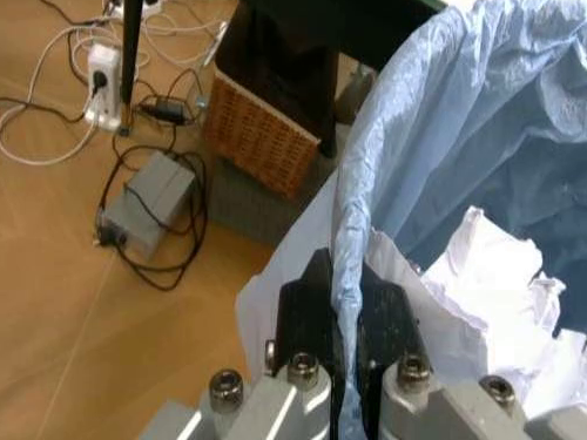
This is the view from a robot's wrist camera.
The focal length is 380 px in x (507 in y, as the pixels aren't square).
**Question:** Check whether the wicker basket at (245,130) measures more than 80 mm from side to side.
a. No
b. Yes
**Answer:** b

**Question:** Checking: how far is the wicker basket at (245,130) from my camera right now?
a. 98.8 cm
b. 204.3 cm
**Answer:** a

